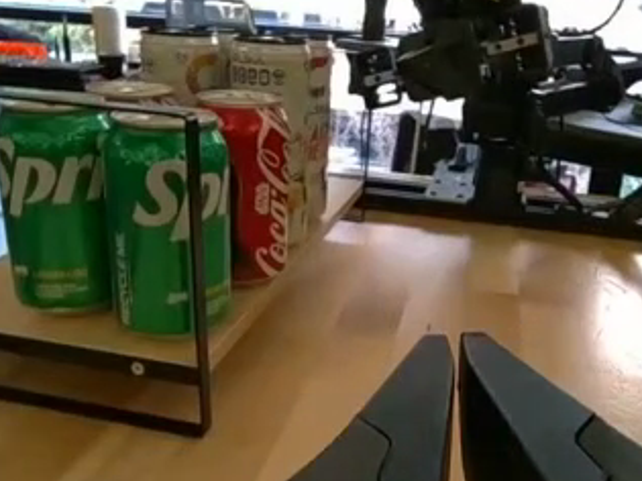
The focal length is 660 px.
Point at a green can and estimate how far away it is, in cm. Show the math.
Position in the image: (47, 137)
Endpoints: (49, 105), (54, 311)
Size in pixels = sqrt((54 - 49)^2 + (311 - 105)^2) = 206 px
Actual size ≈ 11.7 cm
Distance from the camera = focal length * actual size / size in pixels = 660 * 11.7 / 206 = 37.5 cm
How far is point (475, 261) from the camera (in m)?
0.640
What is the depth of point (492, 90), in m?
0.703
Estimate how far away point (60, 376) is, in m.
0.411
